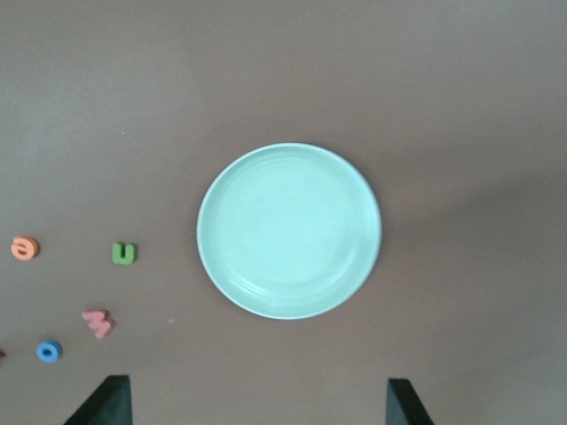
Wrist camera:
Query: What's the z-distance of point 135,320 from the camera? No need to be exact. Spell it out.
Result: fifty-two centimetres
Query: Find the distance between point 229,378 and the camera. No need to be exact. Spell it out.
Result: fifty-four centimetres
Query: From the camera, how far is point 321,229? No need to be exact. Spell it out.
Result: forty-nine centimetres
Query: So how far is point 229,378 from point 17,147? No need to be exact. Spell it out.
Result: thirty-six centimetres
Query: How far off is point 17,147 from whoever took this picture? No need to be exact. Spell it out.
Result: forty-seven centimetres
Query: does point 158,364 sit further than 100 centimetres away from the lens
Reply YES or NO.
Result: NO
